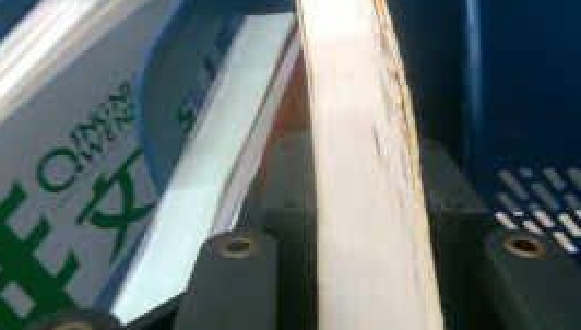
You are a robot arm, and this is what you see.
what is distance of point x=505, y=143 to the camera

8.5 inches

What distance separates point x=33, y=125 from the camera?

6.0 inches

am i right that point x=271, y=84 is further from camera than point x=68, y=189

no

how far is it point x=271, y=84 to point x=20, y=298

4.2 inches

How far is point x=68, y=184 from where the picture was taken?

6.5 inches

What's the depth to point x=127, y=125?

7.1 inches

